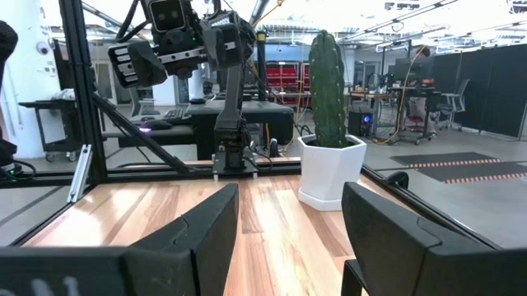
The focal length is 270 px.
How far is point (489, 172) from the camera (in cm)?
309.9
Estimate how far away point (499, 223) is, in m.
2.076
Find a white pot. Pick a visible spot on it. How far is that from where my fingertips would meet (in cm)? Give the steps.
Where the fingertips would meet: pixel (293, 195), depth: about 10.9 cm
White pot: pixel (332, 164), depth: about 56.4 cm
Ahead = object depth - fingertip depth = 56.4 - 10.9 = 45.5 cm
Right of the fingertips: about 12.5 cm
Down from the fingertips: about 1.4 cm
Straight-line distance = sqrt(ahead^2 + right^2 + down^2) = sqrt(45.5^2 + 12.5^2 + 1.4^2) = 47.2 cm
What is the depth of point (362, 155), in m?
0.597
